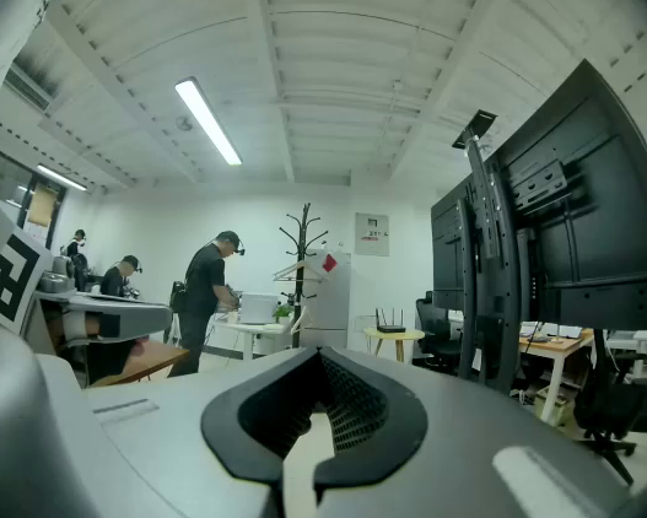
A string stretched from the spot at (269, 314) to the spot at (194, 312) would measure 0.6 m.
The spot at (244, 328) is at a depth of 1.3 m.
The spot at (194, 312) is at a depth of 1.2 m.
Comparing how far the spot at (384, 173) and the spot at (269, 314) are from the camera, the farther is the spot at (384, 173).
